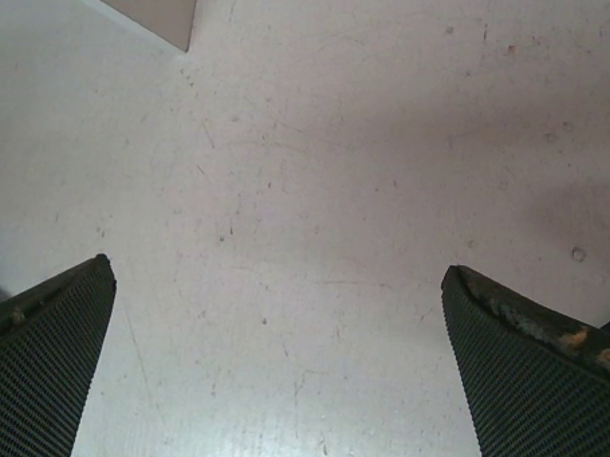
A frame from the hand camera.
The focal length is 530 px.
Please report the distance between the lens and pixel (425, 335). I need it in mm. 201 mm.
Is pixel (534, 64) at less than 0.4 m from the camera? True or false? True.
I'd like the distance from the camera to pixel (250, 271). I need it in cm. 24.1 cm.
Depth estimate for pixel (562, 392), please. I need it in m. 0.090 m.
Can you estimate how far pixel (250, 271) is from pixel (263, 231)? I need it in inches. 0.8 in.
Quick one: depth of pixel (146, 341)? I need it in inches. 10.4 in.
